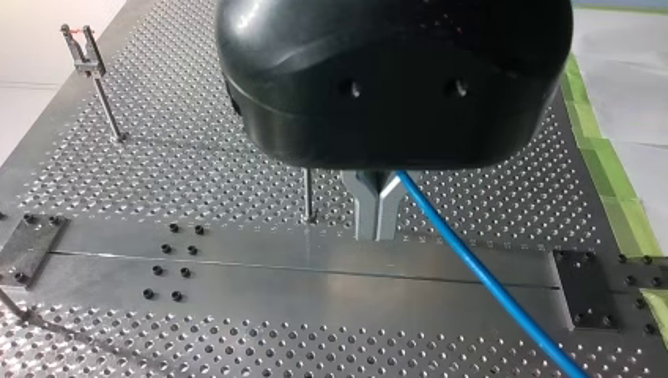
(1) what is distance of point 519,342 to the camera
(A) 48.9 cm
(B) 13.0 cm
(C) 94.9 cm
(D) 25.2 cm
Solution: A
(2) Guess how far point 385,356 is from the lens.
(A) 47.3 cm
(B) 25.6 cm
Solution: A
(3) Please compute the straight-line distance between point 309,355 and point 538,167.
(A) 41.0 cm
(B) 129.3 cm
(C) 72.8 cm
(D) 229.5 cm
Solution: A
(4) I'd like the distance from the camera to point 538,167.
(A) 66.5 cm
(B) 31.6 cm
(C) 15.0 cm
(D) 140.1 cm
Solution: A
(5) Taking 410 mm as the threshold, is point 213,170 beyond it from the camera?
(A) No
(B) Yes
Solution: B
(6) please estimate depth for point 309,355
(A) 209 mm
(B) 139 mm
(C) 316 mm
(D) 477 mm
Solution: D
